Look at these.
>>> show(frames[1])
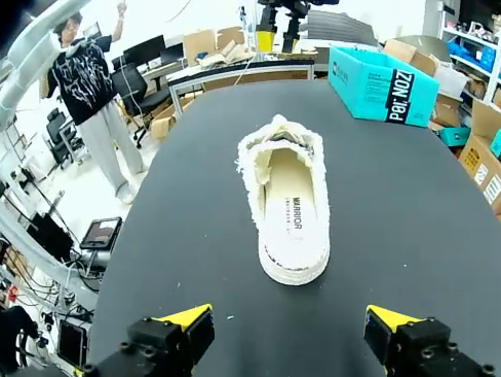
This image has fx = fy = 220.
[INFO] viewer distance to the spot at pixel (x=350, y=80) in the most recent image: 45 centimeters.
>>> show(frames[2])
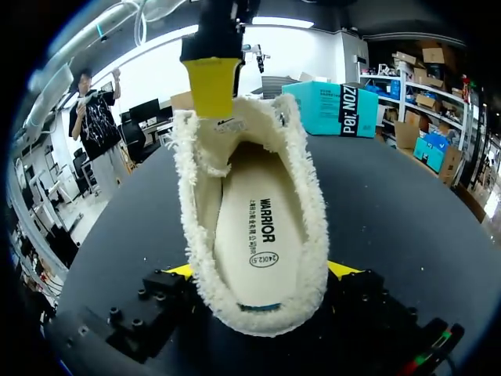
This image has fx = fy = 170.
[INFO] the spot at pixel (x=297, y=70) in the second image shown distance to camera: 242 centimeters.
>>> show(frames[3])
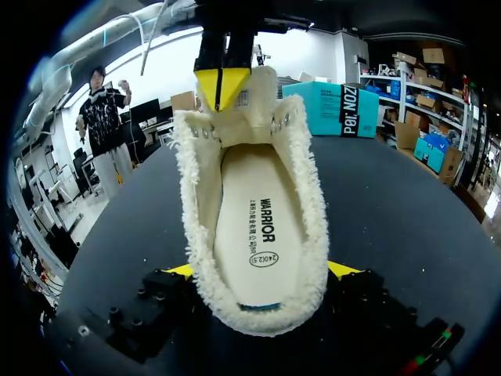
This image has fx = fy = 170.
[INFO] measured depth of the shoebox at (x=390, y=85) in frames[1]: 38 centimeters.
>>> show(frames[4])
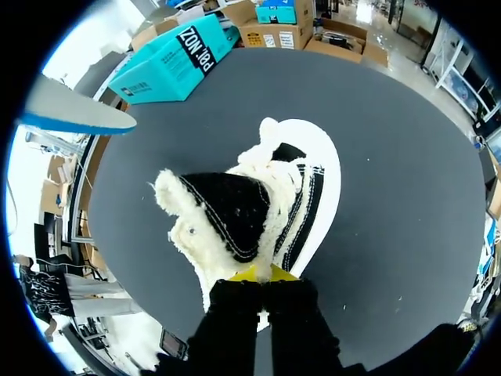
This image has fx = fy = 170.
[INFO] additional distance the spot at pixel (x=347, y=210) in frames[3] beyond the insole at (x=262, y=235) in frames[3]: 5 centimeters.
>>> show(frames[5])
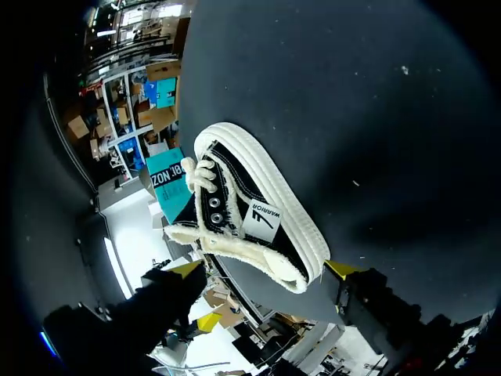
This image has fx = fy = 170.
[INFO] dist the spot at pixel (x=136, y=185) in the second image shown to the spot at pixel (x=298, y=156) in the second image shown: 30 centimeters.
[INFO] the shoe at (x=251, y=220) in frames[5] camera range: 16 centimeters.
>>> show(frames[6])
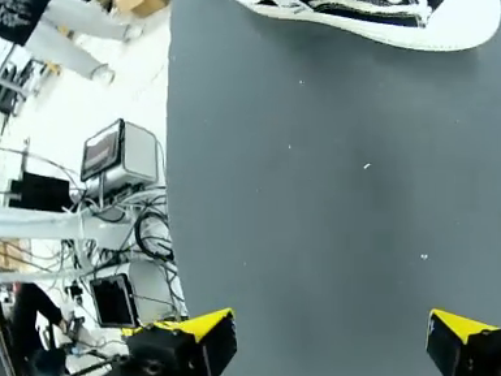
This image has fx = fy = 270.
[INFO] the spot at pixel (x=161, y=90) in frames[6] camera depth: 140 centimeters.
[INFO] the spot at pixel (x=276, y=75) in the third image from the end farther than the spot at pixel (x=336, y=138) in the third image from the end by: 5 centimeters.
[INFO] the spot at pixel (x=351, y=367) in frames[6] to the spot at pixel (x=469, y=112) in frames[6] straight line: 28 centimeters.
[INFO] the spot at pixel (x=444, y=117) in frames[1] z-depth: 118 centimeters.
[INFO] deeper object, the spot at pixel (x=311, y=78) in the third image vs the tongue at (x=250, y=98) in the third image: The spot at pixel (x=311, y=78) in the third image.
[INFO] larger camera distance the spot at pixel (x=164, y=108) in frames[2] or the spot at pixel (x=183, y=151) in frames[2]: The spot at pixel (x=164, y=108) in frames[2].
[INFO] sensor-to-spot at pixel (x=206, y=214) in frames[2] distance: 10 centimeters.
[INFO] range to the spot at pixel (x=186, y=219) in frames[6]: 29 centimeters.
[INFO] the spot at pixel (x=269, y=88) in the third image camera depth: 12 centimeters.
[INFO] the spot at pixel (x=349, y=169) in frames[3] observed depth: 23 centimeters.
